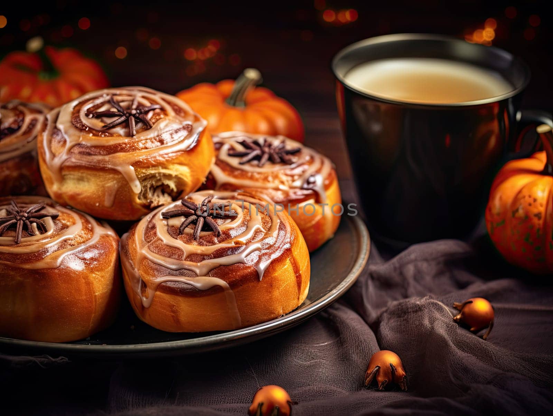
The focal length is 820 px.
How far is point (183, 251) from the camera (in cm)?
32.5
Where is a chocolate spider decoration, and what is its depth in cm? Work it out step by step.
Location: (126, 115)
Opposite edges: (86, 115), (161, 107)
Apparent size = sqrt((161 - 86)^2 + (115 - 107)^2) = 75 px
True size ≈ 3.2 cm
Depth = focal length * true size / apparent size = 820 * 3.2 / 75 = 35.0 cm
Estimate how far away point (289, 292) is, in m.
0.333
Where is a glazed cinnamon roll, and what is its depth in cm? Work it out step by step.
Location: (213, 263)
Opposite edges: (124, 270), (308, 257)
Apparent size = sqrt((308 - 124)^2 + (270 - 257)^2) = 184 px
True size ≈ 7.4 cm
Depth = focal length * true size / apparent size = 820 * 7.4 / 184 = 33.0 cm
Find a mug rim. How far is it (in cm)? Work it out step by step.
Location: (427, 38)
Opposite edges: (332, 58), (528, 79)
Apparent size = sqrt((528 - 332)^2 + (79 - 58)^2) = 197 px
True size ≈ 10.0 cm
Depth = focal length * true size / apparent size = 820 * 10.0 / 197 = 41.6 cm
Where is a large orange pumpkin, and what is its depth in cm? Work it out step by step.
Location: (244, 107)
Opposite edges: (181, 91), (302, 123)
Apparent size = sqrt((302 - 181)^2 + (123 - 91)^2) = 125 px
True size ≈ 7.5 cm
Depth = focal length * true size / apparent size = 820 * 7.5 / 125 = 49.2 cm
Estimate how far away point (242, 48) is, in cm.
57.9
